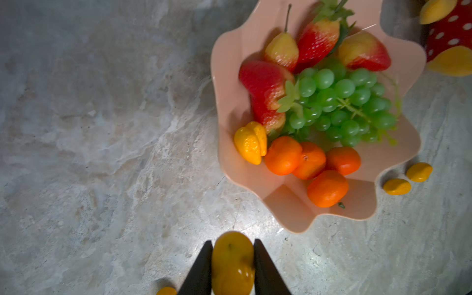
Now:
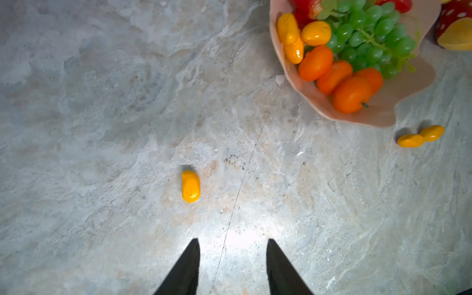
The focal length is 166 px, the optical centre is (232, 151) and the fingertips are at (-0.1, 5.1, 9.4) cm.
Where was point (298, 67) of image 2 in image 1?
[265, 159]
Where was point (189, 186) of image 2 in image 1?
out of view
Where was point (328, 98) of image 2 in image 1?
[303, 183]
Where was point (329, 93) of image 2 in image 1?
[303, 178]
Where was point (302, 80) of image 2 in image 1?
[272, 173]
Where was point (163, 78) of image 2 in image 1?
[113, 199]
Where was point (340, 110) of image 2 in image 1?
[317, 205]
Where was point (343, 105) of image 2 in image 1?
[319, 203]
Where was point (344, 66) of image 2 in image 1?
[316, 156]
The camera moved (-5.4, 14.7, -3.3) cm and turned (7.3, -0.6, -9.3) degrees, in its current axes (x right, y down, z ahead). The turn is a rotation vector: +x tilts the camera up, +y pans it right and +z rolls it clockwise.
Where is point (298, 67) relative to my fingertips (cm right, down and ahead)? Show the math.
Match in image 1: (265, 159)
Lens distortion: small
Corrected for the turn = (265, 159) rotated by (-7.3, 0.6, 9.3) degrees = (264, 186)
Parallax in y = 186 - 67 = 119 px
Pixels from centre = 186 - 151 = 35 px
Depth = (focal length · move down - pixels from centre · move ahead) / parallax = (166 · 14.7 - 35 · (-3.3)) / 119 = (2440.2 - (-115.5)) / 119 = 2555.7 / 119 = 21.5 cm
Right of the camera ≈ 8.6 cm
Down from the camera ≈ -10.2 cm
Offset = (right, down, depth) - fingertips = (8.6, -10.2, 21.5) - (-0.1, 5.1, 9.4) = (8.7, -15.3, 12.1) cm
Between the fingers? no
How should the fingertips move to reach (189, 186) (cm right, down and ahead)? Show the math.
Match in image 1: out of view, so can't triangulate
Depth ≈ 21.0 cm
Right of the camera ≈ -5.4 cm
Down from the camera ≈ 4.1 cm
Offset = (right, down, depth) - fingertips = (-5.4, 4.1, 21.0) - (-0.1, 5.1, 9.4) = (-5.3, -1.0, 11.6) cm
Between the fingers? no
